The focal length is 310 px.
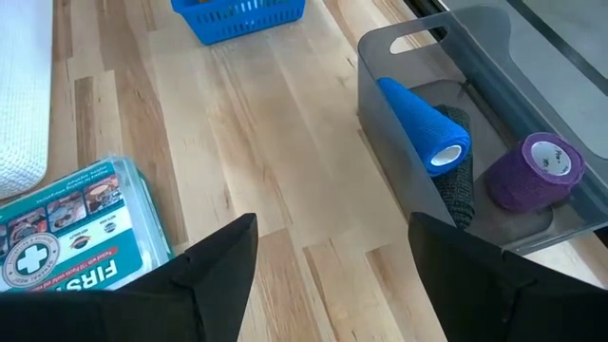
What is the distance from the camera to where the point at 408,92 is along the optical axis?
0.258 metres

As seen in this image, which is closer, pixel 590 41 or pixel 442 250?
pixel 442 250

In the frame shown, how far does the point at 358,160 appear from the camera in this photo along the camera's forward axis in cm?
29.5

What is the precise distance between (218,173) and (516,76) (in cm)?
28.4

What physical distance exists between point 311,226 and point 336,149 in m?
0.080

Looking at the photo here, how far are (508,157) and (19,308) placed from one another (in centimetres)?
28.5

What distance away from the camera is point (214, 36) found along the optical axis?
35.6 centimetres

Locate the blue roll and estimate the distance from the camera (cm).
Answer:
(425,123), 22.4 cm

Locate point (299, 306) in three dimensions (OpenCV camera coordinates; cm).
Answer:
(-0.9, 10.3, 23.9)

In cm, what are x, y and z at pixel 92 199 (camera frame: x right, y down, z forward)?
(-16.3, 2.0, 22.9)

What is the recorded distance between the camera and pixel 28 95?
0.296m

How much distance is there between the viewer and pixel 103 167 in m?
0.242

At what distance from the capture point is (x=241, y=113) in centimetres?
32.2

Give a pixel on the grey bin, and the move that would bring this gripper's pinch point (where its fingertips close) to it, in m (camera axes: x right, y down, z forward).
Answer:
[410,68], offset (0.089, -0.122, 0.199)

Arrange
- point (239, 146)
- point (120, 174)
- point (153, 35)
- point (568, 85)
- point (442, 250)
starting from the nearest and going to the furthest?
point (442, 250) < point (120, 174) < point (239, 146) < point (153, 35) < point (568, 85)

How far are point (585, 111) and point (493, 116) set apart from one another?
1.491 m

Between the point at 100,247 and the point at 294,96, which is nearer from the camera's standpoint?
the point at 100,247

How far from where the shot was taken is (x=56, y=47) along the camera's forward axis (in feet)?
1.225

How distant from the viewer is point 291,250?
258 mm

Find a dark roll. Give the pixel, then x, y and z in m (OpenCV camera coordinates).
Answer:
[459,194], at (0.114, 0.016, 0.236)
